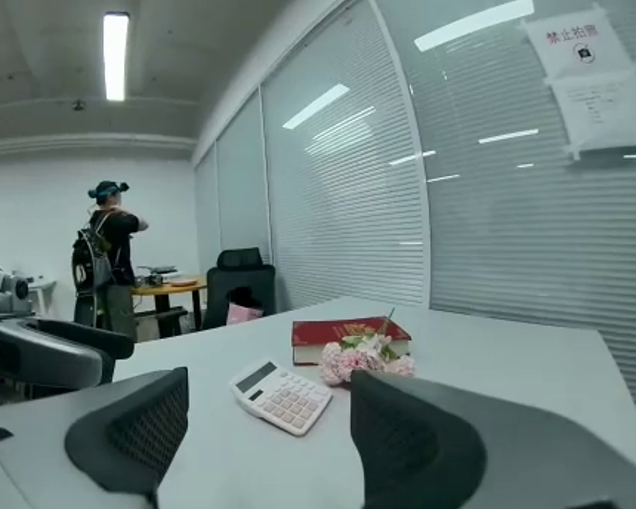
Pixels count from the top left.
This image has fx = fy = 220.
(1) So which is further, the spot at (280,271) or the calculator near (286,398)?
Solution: The spot at (280,271)
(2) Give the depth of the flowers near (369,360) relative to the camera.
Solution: 37 cm
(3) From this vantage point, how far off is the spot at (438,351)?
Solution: 52 cm
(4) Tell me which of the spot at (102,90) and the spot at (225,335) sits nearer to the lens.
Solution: The spot at (225,335)
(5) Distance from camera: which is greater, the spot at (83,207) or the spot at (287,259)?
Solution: The spot at (83,207)
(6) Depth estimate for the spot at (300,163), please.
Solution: 137 cm
